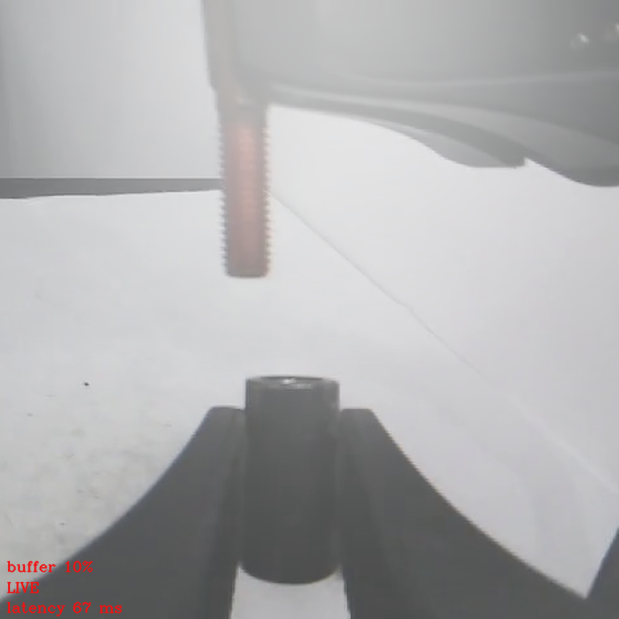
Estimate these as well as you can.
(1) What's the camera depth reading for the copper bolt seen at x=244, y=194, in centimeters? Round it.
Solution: 11
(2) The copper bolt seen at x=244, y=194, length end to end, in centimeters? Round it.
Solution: 3
